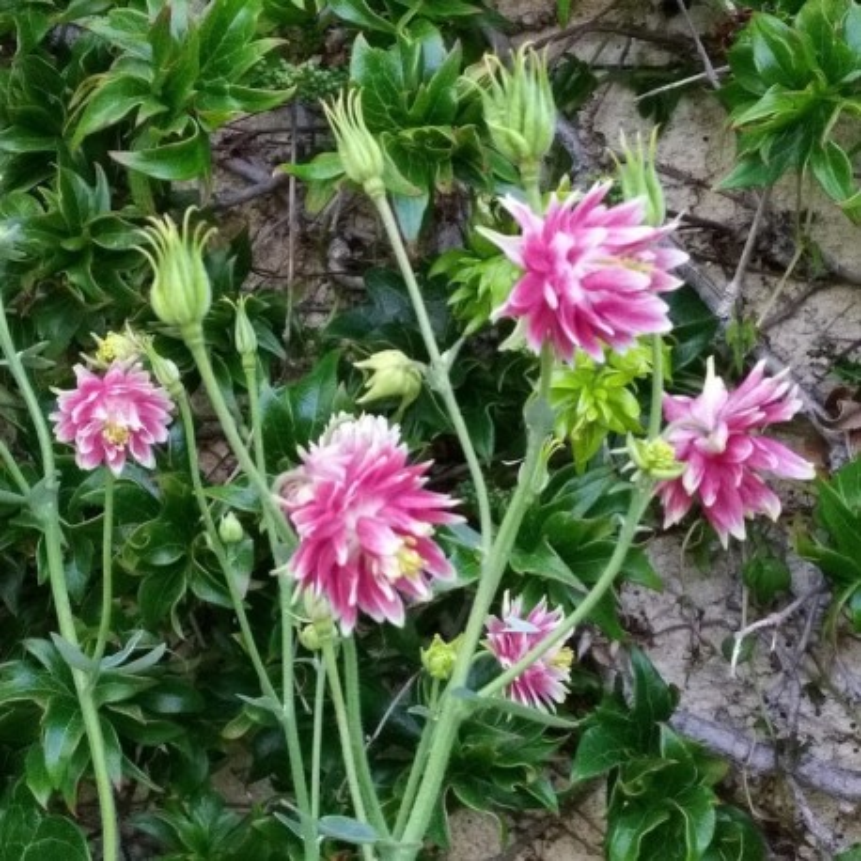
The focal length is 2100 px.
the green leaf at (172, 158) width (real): 1.2 centimetres
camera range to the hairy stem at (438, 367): 49.2 centimetres
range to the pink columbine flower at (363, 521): 46.2 centimetres
